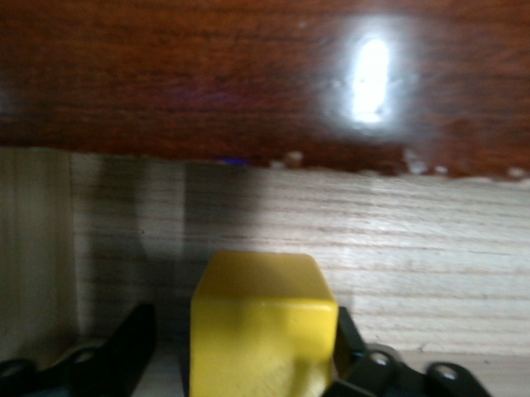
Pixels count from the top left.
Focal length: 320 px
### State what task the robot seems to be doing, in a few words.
Moving a yellow block in a drawer

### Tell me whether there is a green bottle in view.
No, there is no green bottle in view.

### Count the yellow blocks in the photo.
There is one yellow block.

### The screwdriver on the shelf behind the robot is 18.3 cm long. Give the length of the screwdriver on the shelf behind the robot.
18.3 cm

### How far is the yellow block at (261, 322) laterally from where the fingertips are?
0.3 in to the right

